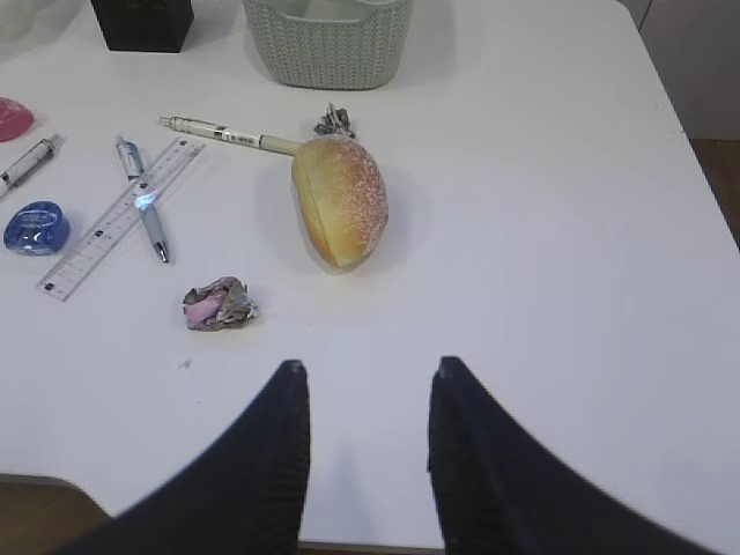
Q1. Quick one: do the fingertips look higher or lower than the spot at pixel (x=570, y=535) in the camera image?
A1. Higher.

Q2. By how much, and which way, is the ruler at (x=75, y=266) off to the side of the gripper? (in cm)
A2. 20.0 cm left.

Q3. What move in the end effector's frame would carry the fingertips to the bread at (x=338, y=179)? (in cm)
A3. 1.4 cm left, then 3.8 cm down, then 26.7 cm forward.

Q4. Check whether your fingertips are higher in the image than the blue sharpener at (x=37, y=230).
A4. No.

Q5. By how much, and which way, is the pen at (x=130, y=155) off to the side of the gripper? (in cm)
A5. 18.6 cm left.

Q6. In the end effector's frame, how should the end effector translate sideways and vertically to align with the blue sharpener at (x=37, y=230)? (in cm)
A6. 22.7 cm left, then 7.8 cm down.

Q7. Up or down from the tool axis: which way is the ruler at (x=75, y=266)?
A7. Down.

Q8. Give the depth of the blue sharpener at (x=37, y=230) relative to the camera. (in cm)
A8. About 40.3 cm.

